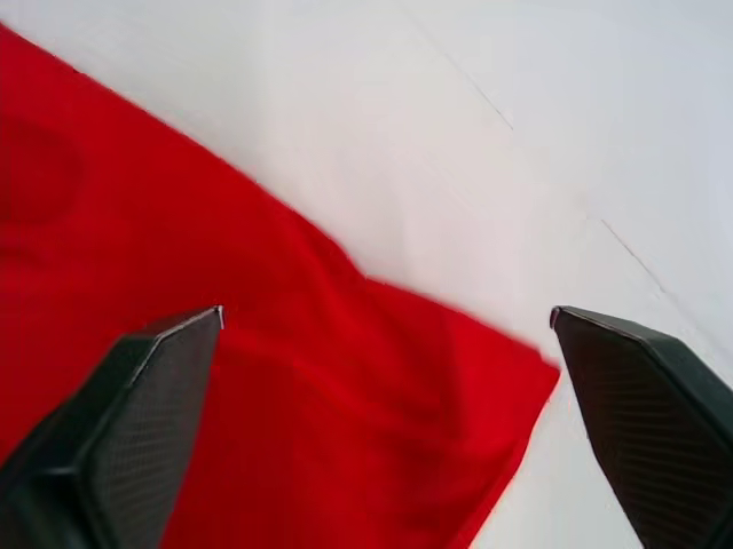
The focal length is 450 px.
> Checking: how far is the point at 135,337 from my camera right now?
Close to 7.2 centimeters.
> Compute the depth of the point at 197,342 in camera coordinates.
Roughly 8.7 centimeters from the viewpoint.
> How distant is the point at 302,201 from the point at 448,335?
Around 7.9 centimeters, point to point.
